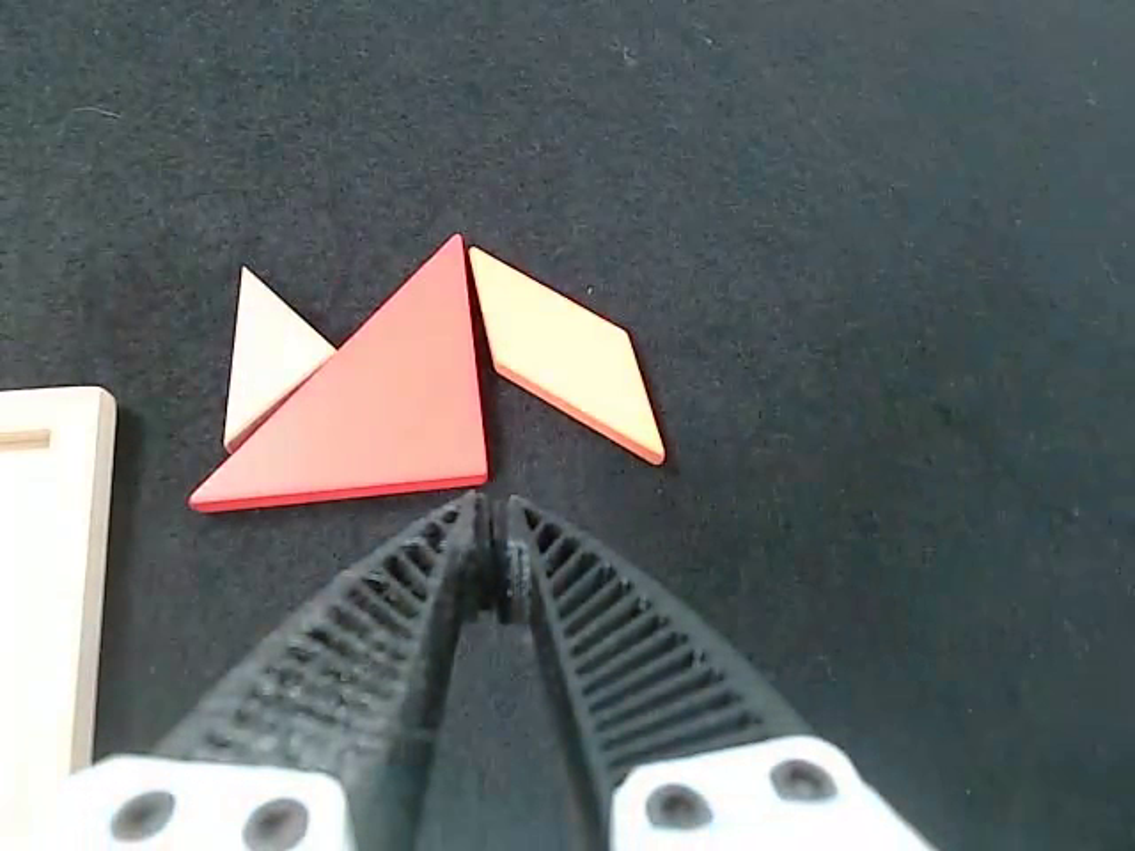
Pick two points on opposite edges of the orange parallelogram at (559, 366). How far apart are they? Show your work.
Real size ≈ 2.7 cm
Edges: (541, 398), (591, 312)
Apparent size = √((591 - 541)² + (398 - 312)²) = 99 px
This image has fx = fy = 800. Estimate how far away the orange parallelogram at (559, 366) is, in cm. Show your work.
Depth = focal length × real size / apparent size = 800 × 2.7 / 99 = 21.8 cm
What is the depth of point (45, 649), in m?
0.178
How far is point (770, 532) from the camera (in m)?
0.198
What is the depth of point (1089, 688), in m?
0.188
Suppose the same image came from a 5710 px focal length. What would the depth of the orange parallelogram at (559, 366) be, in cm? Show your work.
Depth = focal length × real size / apparent size = 5710 × 2.7 / 99 = 155.7 cm
